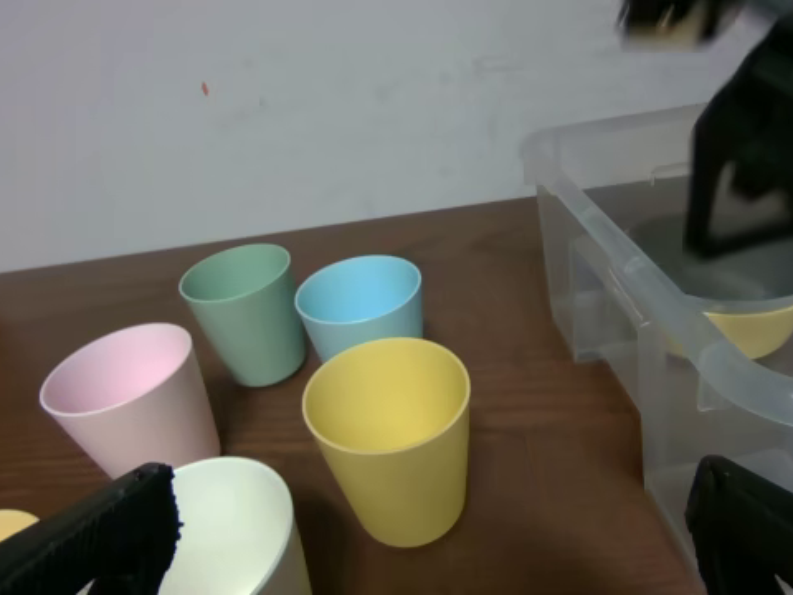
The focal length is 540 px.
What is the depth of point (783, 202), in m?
0.20
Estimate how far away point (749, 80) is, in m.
0.19
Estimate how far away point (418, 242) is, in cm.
54.7
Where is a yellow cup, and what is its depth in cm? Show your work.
Position in the image: (387, 395)
Opposite edges: (360, 346), (452, 523)
Size in pixels = √((452 − 360)² + (523 − 346)²) = 199 px
Physical size ≈ 9.9 cm
Depth = focal length × physical size / size in pixels = 540 × 9.9 / 199 = 26.9 cm
